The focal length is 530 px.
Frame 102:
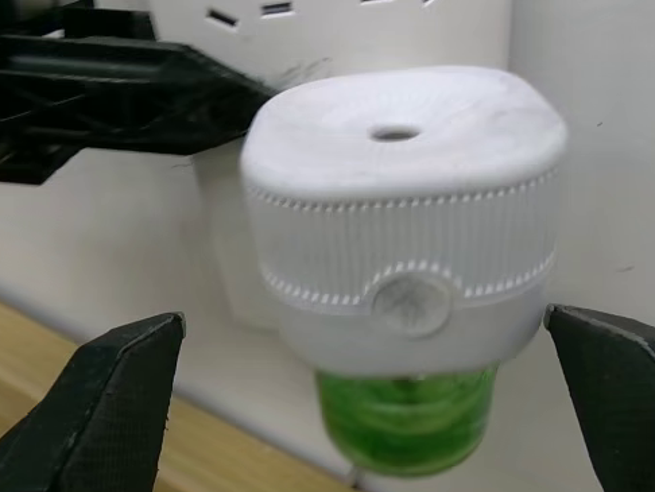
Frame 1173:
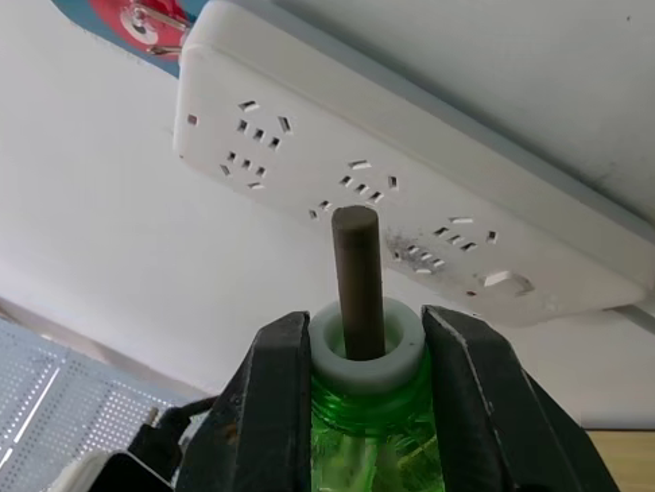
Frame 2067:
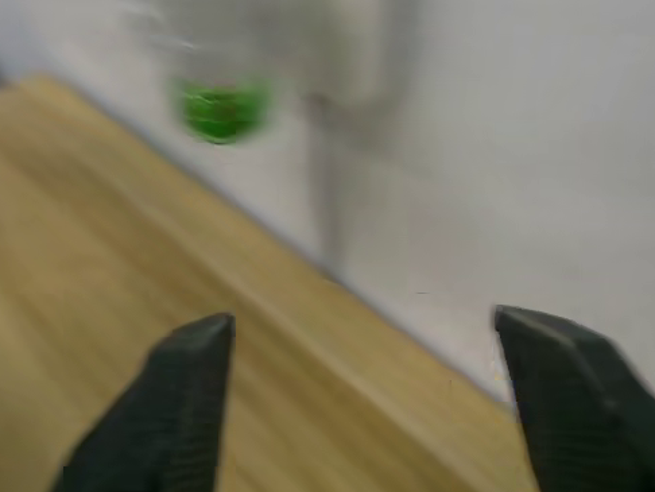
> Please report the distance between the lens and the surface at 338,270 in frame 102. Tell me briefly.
Estimated at 3.3 in.
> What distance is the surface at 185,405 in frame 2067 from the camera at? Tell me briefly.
Somewhere near 2.7 in.
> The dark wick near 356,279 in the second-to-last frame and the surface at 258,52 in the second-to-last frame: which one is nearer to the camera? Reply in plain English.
The dark wick near 356,279 in the second-to-last frame, it seems.
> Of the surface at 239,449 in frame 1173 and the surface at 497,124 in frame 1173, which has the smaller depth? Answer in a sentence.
The surface at 239,449 in frame 1173 is in front.
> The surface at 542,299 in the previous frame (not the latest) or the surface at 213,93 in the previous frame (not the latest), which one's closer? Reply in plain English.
The surface at 213,93 in the previous frame (not the latest), it seems.
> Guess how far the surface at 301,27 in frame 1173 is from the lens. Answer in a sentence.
The camera is 6.6 in from the surface at 301,27 in frame 1173.
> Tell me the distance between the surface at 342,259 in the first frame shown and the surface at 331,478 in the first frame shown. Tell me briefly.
Around 11.2 in.
